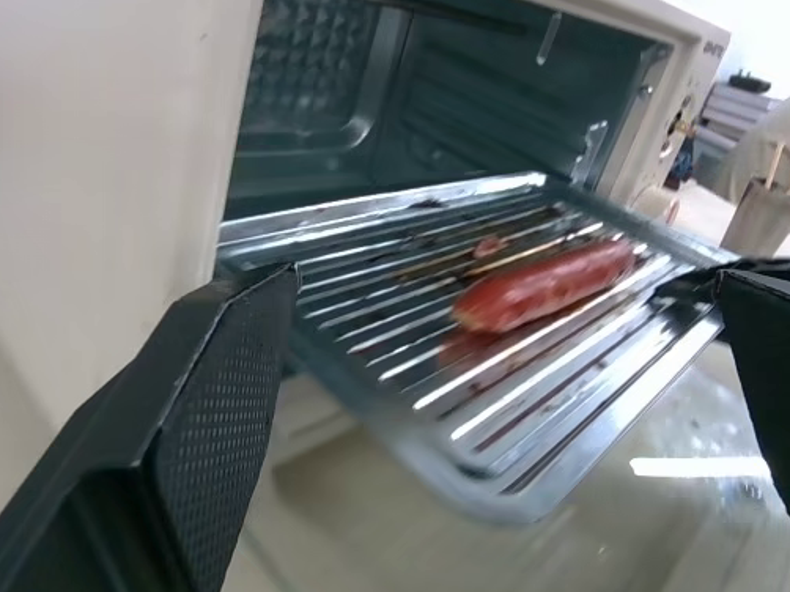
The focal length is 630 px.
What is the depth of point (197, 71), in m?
0.138
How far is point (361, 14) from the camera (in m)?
0.434
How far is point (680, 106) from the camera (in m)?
0.379
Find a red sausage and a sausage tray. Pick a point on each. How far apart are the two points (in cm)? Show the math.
Red sausage: at (518, 296), depth ≈ 25.1 cm
Sausage tray: at (501, 419), depth ≈ 19.9 cm
Offset in the image plane ≈ 3.7 cm
Depth offset = 25.1 - 19.9 = 5.2 cm
Straight-line distance = √(offset in the image plane² + depth offset²) = √(3.7² + 5.2²) = 6.4 cm
